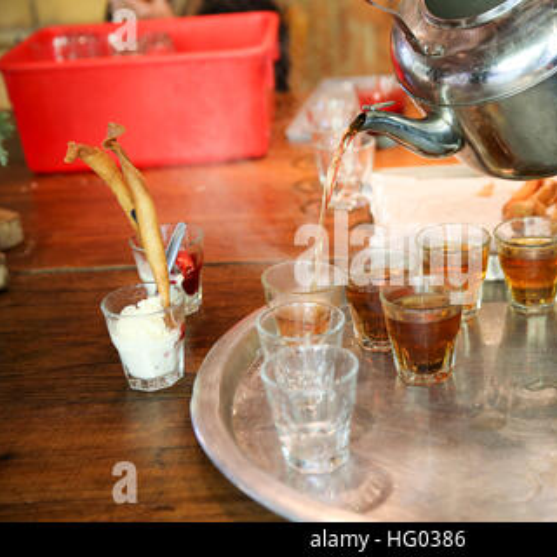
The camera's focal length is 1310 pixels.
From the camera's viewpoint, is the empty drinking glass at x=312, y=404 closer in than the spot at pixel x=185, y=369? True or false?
true
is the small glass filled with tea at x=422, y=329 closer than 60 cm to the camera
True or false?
false
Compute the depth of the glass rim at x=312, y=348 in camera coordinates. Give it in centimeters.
97.4 cm
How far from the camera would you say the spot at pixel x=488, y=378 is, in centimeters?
101.1 cm
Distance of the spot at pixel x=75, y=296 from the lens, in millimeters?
1194 mm
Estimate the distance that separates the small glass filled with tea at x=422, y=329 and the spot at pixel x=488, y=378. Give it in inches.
2.6 in
